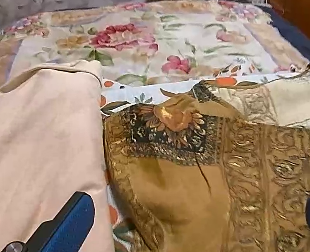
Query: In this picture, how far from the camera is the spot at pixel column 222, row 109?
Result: 23.9 cm
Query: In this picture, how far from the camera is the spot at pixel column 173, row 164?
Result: 19.7 cm
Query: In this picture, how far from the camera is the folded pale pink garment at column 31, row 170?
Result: 17.4 cm
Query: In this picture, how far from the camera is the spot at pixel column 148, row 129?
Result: 20.9 cm
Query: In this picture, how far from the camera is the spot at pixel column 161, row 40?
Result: 91.7 cm
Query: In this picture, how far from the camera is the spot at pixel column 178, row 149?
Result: 20.7 cm
